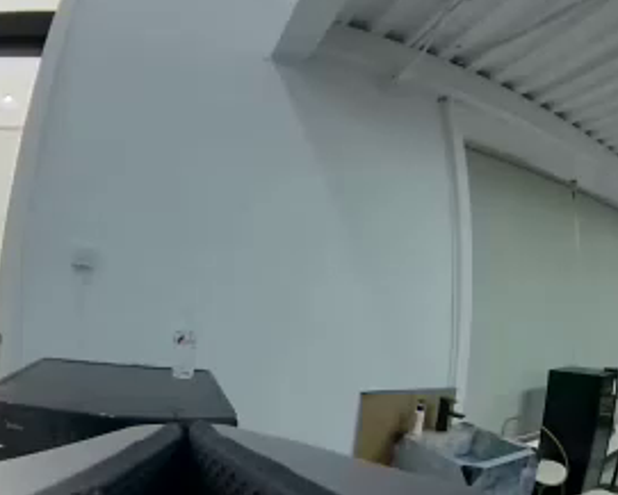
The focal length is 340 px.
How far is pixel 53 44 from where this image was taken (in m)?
1.34

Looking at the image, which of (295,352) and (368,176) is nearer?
(295,352)

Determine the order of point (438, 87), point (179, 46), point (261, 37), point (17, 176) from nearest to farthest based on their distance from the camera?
1. point (17, 176)
2. point (179, 46)
3. point (261, 37)
4. point (438, 87)

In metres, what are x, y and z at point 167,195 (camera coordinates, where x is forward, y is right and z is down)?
(1.503, -0.644, -0.251)

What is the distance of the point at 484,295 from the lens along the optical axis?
2.38 meters

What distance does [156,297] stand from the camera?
1415 mm

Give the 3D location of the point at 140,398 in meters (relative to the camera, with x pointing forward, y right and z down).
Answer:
(0.772, -0.412, 0.399)

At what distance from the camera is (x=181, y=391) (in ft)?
2.95

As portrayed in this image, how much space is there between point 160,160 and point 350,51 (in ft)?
4.25

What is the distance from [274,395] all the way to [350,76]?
1.83 m

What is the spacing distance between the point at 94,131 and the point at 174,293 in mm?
894

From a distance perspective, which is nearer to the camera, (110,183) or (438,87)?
(110,183)

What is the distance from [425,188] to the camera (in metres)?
2.15

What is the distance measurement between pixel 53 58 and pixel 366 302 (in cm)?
211.1

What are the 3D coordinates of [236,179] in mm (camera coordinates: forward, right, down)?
(1655, -344, -337)

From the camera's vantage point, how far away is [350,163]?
1.94 meters

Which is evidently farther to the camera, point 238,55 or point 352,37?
point 352,37

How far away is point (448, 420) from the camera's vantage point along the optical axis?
1.85m

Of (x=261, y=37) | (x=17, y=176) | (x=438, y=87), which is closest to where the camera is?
(x=17, y=176)

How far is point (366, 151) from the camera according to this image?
200.1cm

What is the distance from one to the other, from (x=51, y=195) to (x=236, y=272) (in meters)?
0.96

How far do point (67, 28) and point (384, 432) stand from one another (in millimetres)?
2789

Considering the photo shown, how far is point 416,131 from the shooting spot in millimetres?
2200
